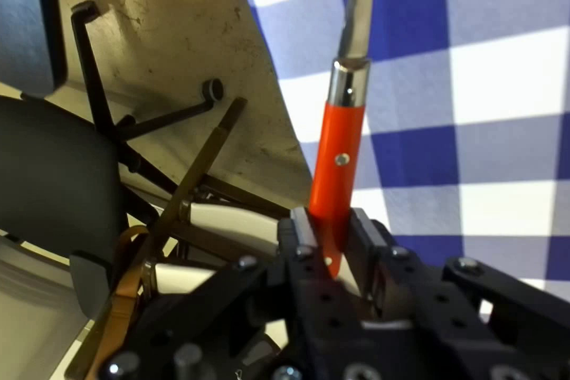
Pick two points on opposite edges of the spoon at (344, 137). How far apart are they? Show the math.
Real size ≈ 1.5 cm
Edges: (320, 134), (360, 140)
Size in the image = √((360 - 320)² + (140 - 134)²) = 40 px
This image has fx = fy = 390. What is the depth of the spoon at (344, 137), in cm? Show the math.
Distance = focal length × real size / size in the image = 390 × 1.5 / 40 = 14.6 cm
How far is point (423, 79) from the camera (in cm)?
20.0
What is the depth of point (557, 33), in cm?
16.9
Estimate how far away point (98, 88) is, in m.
1.193
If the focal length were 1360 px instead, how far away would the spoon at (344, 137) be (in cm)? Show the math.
Distance = focal length × real size / size in the image = 1360 × 1.5 / 40 = 51.0 cm
